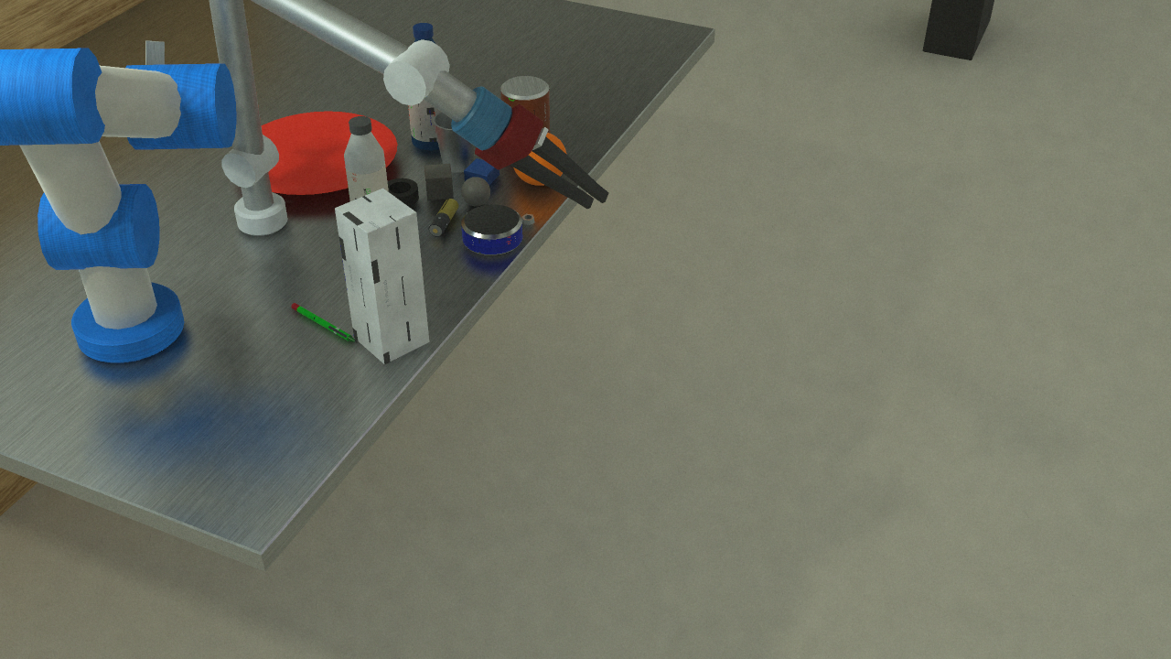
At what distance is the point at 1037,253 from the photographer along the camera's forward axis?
3073 mm

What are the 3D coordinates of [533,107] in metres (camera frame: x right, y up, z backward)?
(-0.078, 0.335, -1.841)

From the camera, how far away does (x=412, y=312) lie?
150.0cm

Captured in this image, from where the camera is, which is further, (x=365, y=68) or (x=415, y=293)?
(x=365, y=68)

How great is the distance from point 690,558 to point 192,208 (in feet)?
3.621

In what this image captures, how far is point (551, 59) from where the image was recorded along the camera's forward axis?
2170 mm

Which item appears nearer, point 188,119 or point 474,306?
point 188,119

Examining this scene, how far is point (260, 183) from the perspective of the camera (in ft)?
5.566

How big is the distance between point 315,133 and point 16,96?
72.8 centimetres

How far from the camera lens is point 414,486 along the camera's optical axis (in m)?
2.435

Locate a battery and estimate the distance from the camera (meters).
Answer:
(444, 217), 1.736 meters

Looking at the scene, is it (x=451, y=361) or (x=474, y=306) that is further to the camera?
(x=451, y=361)

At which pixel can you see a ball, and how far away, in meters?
(476, 191), 1.765 meters

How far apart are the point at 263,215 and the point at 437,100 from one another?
44.4cm

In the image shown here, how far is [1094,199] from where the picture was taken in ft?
10.718

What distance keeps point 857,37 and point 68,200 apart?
10.381ft

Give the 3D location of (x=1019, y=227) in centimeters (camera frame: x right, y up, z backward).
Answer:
(112.5, 26.4, -316.3)

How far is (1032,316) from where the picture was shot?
2.871 meters

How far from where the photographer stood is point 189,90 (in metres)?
1.409
